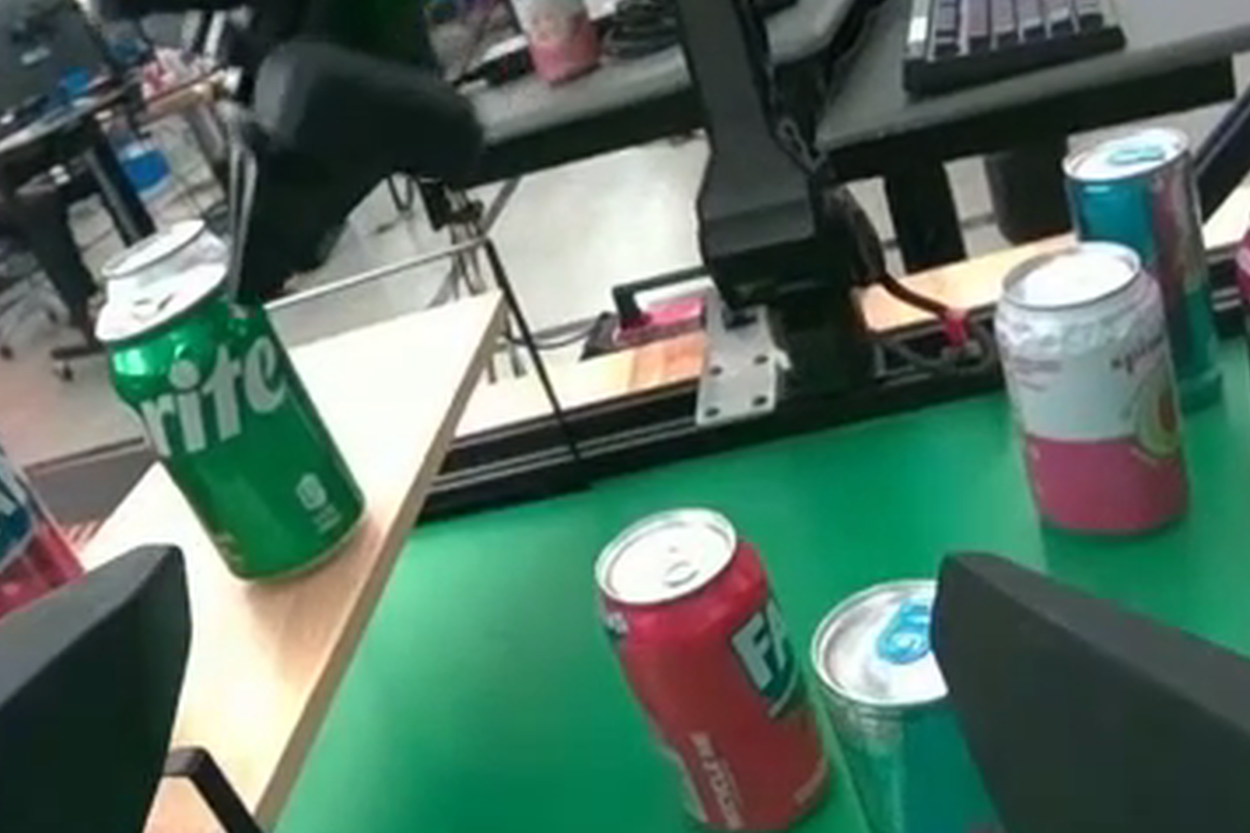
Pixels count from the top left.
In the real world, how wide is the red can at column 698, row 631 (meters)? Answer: My estimate is 0.060 m.
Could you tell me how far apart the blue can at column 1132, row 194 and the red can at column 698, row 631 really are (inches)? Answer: ~12.2 in
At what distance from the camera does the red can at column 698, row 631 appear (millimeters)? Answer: It's about 406 mm away.
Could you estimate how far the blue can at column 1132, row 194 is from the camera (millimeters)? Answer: 521 mm or so.
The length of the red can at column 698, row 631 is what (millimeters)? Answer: Around 132 mm, longest side.
